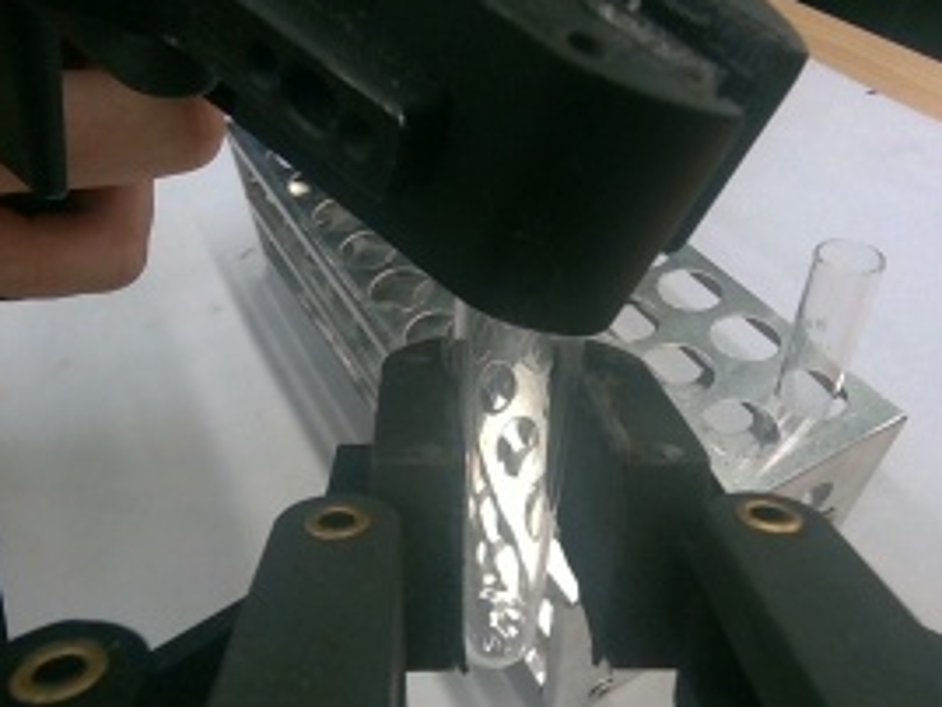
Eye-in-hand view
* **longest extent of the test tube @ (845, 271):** 5 centimetres
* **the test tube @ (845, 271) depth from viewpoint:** 17 centimetres
